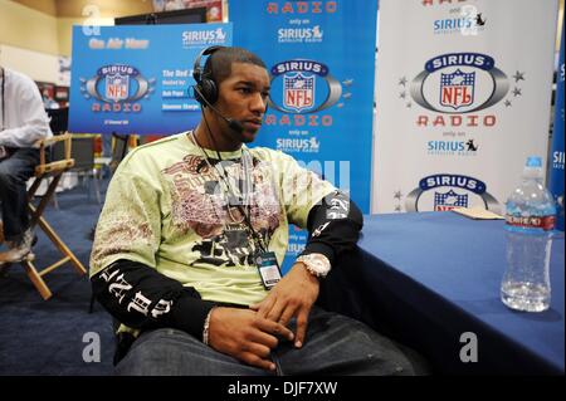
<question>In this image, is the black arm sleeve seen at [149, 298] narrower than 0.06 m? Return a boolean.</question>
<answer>false</answer>
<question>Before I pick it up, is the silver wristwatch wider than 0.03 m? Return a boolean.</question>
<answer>true</answer>
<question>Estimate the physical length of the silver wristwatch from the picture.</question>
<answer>0.07 m</answer>
